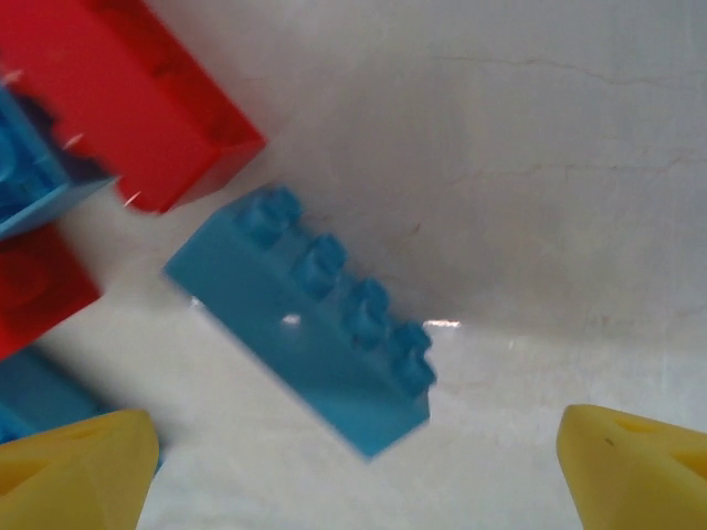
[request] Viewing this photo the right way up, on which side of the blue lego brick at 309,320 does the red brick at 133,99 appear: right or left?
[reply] left
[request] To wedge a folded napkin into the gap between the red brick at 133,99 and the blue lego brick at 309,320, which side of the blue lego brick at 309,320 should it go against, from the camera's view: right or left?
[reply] left
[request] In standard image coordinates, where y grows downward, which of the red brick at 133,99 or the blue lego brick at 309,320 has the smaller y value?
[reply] the red brick
